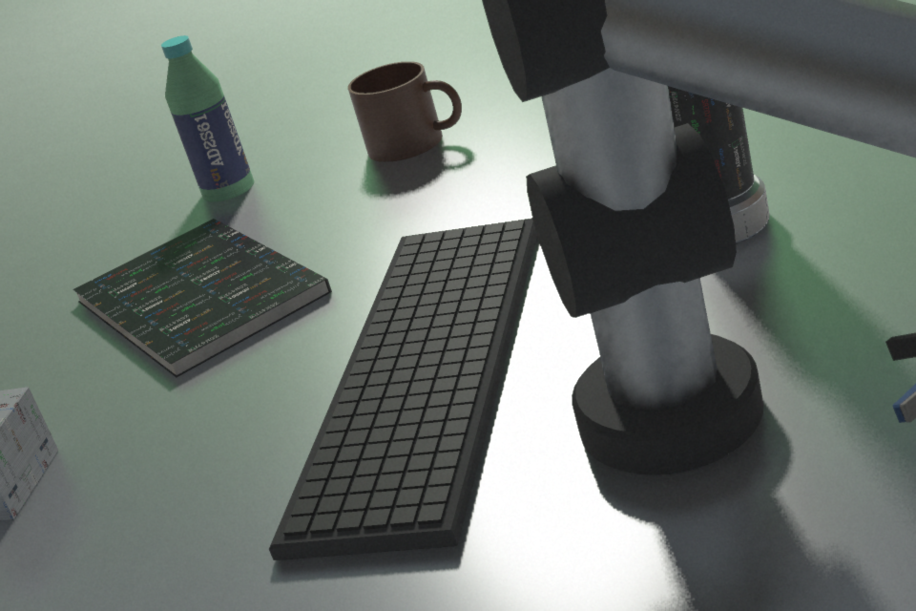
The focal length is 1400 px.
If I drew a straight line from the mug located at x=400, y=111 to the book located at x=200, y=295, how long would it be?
0.31 m
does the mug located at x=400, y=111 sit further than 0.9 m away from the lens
yep
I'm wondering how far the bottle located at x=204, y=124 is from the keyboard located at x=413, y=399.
0.56 m
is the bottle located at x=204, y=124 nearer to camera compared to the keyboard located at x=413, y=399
nope
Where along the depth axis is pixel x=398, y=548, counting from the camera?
0.92 m
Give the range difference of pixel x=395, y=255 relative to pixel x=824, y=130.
0.53 m
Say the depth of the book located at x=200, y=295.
1.30 m
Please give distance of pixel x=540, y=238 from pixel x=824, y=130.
0.24 m
